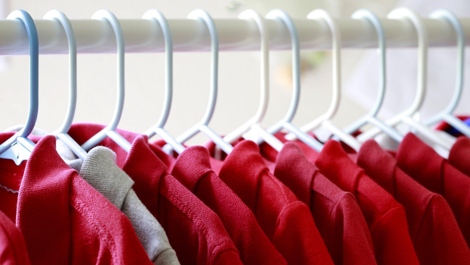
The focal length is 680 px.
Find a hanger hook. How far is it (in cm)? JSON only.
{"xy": [212, 88], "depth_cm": 58.5}
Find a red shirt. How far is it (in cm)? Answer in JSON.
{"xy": [170, 202], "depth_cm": 47.9}
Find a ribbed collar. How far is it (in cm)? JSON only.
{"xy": [45, 202], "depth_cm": 44.3}
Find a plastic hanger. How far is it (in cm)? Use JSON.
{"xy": [71, 84], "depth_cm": 51.5}
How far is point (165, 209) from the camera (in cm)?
48.8
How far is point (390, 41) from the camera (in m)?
0.64
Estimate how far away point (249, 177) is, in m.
0.53
